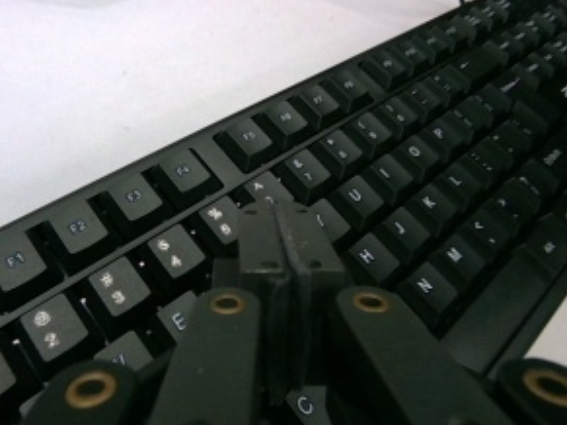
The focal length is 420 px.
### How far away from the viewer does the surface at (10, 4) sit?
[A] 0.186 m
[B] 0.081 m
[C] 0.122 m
A

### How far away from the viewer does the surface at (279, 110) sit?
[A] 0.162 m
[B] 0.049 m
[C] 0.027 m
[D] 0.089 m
A

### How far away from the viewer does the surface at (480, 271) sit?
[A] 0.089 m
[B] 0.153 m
B

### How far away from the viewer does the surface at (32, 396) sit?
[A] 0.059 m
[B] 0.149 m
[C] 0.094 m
C

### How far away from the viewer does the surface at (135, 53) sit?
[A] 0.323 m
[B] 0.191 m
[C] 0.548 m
B

